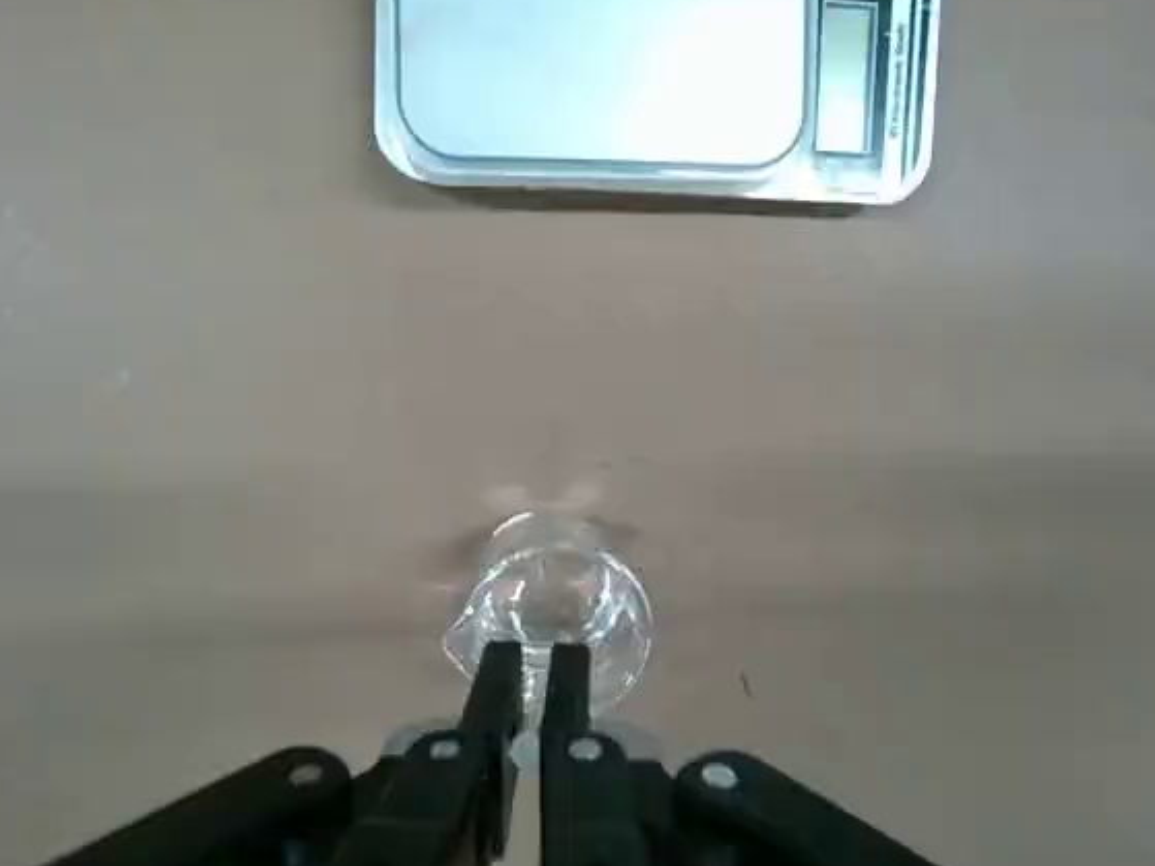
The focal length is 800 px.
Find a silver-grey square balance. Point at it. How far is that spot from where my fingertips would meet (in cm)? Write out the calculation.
Where the fingertips would meet: pixel (539, 687), depth ≈ 15.6 cm
Silver-grey square balance: pixel (751, 58), depth ≈ 27.3 cm
Ahead = object depth - fingertip depth = 27.3 - 15.6 = 11.7 cm
Right of the fingertips ≈ 6.6 cm
Down from the fingertips ≈ -17.6 cm
Total distance = √(ahead² + right² + down²) = √(11.7² + 6.6² + (-17.6)²) = 22.1 cm
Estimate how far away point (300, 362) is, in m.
0.300
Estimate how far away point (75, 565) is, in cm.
29.8
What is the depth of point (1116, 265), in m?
0.331
